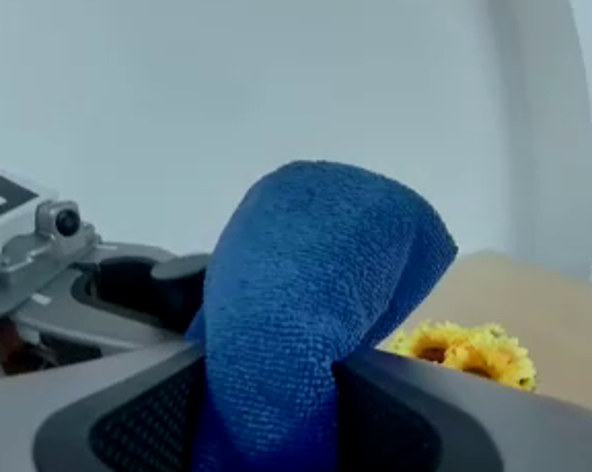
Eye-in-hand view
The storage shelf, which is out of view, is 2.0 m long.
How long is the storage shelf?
2.0 m
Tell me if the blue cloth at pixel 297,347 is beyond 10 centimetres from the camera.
no
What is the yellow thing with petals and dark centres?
It looks like a small bunch of sunflowers.
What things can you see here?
A cloth, flowers, gripper fingers and some grey equipment
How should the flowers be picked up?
Gently, without crushing the petals
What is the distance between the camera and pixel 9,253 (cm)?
12.8 centimetres
